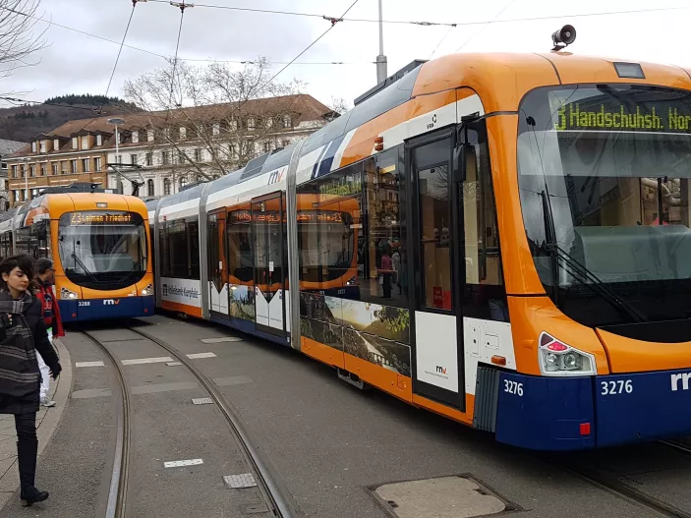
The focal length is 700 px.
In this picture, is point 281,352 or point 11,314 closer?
point 11,314

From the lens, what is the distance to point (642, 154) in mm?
5256

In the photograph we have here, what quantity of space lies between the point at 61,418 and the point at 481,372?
4.63 metres

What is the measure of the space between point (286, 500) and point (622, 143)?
3545 mm

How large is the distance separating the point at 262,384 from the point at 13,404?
4.55 metres

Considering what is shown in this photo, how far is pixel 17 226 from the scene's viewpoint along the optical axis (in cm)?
1814

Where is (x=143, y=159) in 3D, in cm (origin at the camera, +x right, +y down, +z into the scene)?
(-2309, -1133, 8012)

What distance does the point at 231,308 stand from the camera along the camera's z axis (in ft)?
43.9

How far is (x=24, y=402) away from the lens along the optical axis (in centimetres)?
469

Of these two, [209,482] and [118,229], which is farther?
[118,229]

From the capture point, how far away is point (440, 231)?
5.82 metres

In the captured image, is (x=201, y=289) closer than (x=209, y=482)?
No

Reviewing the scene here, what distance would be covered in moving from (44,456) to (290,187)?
5071mm

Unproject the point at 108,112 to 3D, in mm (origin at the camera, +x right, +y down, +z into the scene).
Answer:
(-9236, -5711, 27400)

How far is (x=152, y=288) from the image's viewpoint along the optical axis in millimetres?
16097

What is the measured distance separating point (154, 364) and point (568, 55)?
7867 mm

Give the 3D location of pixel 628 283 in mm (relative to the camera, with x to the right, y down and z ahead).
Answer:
(2016, 175, 4977)

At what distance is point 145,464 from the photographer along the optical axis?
18.8 feet

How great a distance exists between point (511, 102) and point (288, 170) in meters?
5.44

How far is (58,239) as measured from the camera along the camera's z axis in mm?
15205

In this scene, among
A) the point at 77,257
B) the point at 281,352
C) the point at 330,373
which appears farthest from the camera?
the point at 77,257

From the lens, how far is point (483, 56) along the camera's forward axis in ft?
17.4

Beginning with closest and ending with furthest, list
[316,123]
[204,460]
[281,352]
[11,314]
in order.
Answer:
[11,314], [204,460], [281,352], [316,123]
